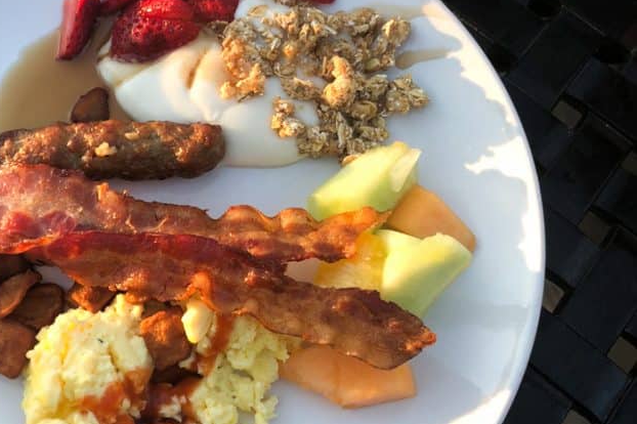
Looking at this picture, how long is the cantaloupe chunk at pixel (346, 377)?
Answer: 0.050 m
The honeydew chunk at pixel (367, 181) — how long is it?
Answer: 0.048 m
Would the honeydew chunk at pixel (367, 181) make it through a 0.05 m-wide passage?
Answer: yes
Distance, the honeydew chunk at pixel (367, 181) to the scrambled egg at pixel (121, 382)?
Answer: 0.118 m
